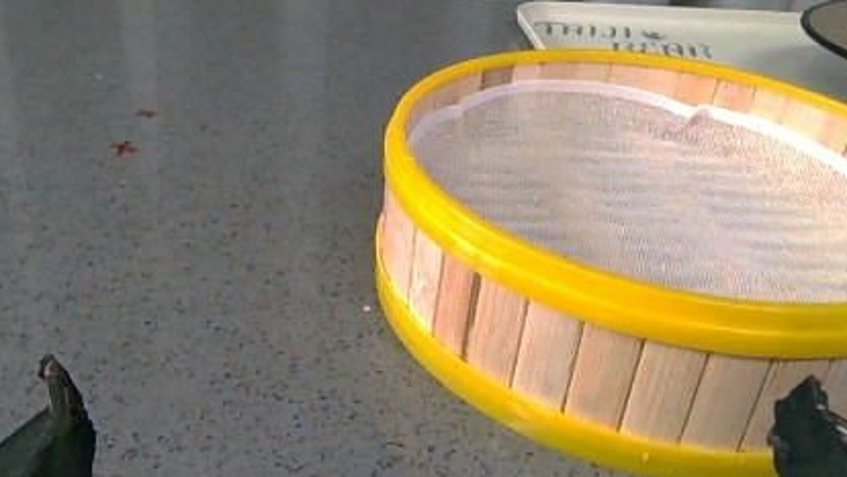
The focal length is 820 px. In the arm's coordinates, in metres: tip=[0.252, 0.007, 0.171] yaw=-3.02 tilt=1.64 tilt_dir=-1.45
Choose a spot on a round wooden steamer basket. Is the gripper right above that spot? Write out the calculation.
Round wooden steamer basket: at (655, 381)
Where the gripper would land: below the picture
Offset right in the picture ≈ 0.083 m
Offset up in the picture ≈ 0.117 m
Picture right, in the arm's axes = (cos(yaw), sin(yaw)) = (cos(-3.02), sin(-3.02)) = (-0.993, -0.121)
Picture up, in the arm's axes = (-sin(yaw), cos(yaw)) = (0.121, -0.993)
Move = offset right × picture right + offset up × picture up = 0.083 × (-0.993, -0.121) + 0.117 × (0.121, -0.993) = (-0.068, -0.126) m
Target = tip + move = (0.252, 0.007) + (-0.068, -0.126) = (0.184, -0.119) m
Distance to move = √((-0.068)² + (-0.126)²) = 0.143 m
Lined up (within 0.02 m)? 0.143 ≥ 0.02, so no
